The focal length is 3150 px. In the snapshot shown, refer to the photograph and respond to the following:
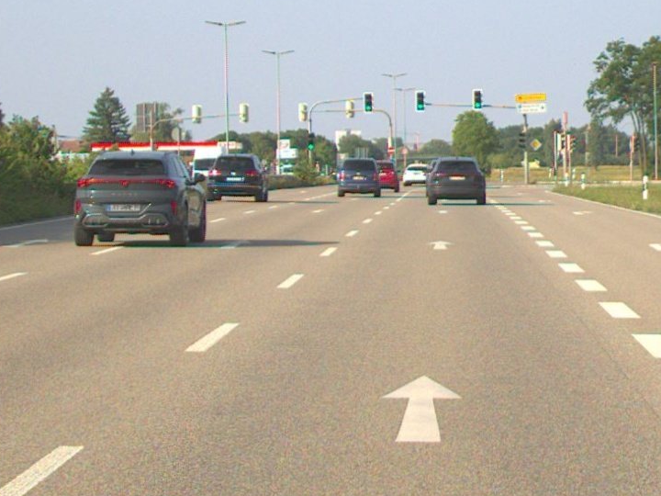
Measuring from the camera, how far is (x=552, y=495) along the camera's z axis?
1427 centimetres

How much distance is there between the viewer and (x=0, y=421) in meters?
17.9

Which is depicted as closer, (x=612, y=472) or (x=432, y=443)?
(x=612, y=472)

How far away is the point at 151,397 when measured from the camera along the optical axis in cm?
1970

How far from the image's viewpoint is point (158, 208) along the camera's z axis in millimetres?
50316

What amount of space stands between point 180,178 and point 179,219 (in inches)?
25.3

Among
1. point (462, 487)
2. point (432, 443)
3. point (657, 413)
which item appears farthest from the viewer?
point (657, 413)

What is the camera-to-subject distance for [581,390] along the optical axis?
798 inches

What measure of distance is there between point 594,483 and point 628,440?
90.4 inches

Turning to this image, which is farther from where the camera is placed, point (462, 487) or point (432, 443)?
point (432, 443)

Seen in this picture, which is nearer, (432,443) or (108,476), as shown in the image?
(108,476)

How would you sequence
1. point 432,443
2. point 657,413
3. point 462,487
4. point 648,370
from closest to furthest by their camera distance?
1. point 462,487
2. point 432,443
3. point 657,413
4. point 648,370

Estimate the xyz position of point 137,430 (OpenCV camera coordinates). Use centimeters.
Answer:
(-105, 99, 1729)

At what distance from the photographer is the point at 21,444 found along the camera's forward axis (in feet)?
54.4

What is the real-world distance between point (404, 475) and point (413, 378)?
20.3 feet

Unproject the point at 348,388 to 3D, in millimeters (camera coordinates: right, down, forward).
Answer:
(119, 903, 20347)

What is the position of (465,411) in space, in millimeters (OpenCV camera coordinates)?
(802, 964, 18668)

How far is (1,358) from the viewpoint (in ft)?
76.8

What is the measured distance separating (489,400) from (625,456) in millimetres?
3506

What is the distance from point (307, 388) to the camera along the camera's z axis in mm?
20407

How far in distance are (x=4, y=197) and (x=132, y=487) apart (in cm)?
4837

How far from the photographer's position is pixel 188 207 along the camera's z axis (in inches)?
1977

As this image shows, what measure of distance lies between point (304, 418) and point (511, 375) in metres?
3.73
